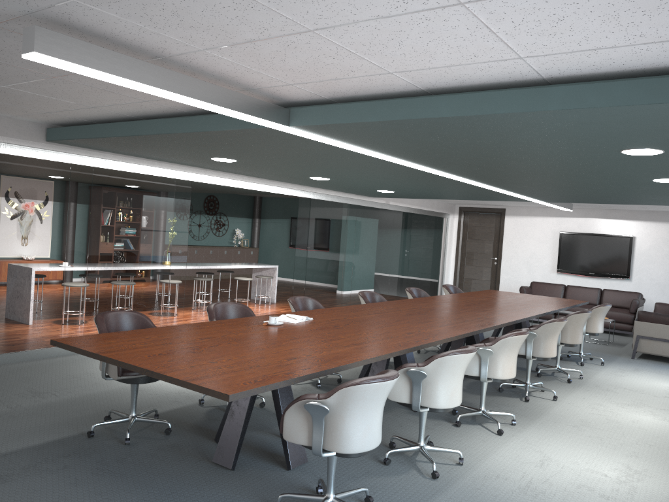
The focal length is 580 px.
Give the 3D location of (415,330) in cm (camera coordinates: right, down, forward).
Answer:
(60, 59, 434)

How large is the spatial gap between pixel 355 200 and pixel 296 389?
507cm

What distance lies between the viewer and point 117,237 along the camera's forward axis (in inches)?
239

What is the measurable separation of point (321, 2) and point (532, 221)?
10629 millimetres

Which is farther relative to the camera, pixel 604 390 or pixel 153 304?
pixel 153 304

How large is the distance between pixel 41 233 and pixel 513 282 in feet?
30.4

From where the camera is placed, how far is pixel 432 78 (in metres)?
2.88

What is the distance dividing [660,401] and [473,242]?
7.21 m

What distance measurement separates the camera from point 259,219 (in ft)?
52.5

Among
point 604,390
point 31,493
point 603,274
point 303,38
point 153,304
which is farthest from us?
point 603,274

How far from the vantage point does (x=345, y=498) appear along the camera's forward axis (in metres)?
3.06

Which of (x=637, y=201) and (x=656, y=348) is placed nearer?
(x=637, y=201)

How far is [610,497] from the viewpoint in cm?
330

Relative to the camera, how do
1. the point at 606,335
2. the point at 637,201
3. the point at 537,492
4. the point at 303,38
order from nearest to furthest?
1. the point at 303,38
2. the point at 537,492
3. the point at 637,201
4. the point at 606,335

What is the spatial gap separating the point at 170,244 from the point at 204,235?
27.0ft

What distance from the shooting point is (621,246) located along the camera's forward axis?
35.3ft

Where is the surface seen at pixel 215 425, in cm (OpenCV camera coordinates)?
(-82, 121, 402)

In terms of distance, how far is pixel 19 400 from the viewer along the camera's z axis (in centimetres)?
426

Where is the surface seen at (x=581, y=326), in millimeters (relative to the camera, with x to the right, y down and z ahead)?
(2608, 796, 6110)

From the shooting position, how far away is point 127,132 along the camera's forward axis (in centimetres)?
457

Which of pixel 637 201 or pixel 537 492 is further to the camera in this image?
pixel 637 201

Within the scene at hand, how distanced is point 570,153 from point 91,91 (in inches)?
125

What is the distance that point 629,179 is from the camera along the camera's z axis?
501cm
